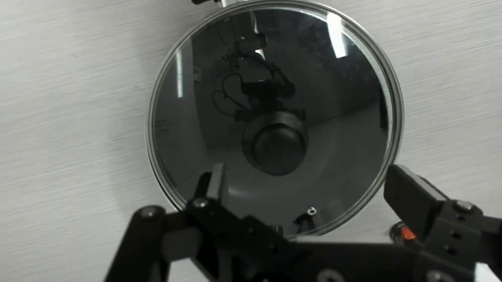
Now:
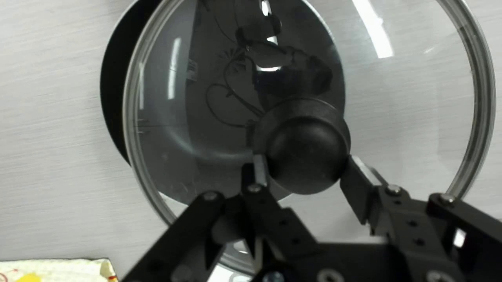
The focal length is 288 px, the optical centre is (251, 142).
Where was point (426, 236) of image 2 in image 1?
on the gripper
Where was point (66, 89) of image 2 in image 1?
[87, 135]
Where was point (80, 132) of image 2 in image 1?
[99, 179]
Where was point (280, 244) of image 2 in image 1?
on the gripper
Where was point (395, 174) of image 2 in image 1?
hidden
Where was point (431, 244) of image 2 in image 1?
on the gripper
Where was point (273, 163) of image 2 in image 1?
moved
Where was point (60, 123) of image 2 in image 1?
[77, 171]
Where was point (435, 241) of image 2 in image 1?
on the gripper
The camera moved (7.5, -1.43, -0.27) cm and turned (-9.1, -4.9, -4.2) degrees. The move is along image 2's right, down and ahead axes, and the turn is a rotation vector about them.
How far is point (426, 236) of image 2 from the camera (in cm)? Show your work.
Same point in image 1: it moves with the camera, so can't triangulate
Depth by eye ≈ 9.1 cm
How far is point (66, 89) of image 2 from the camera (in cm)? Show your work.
Same point in image 1: (87, 135)
Lens distortion: small
Without the rotation = (87, 135) rotated by (9.1, 4.9, 4.2) degrees = (118, 79)
Parallax in x = 118 − 66 = 52 px
Pixels from centre = 118 − 251 = -133 px
Depth = (focal length × move right − pixels from centre × move ahead) / parallax = (288 × 7.5 − (-133) × (-0.27)) / 52 = (2160 − 35.91) / 52 = 2124.09 / 52 = 40.8 cm
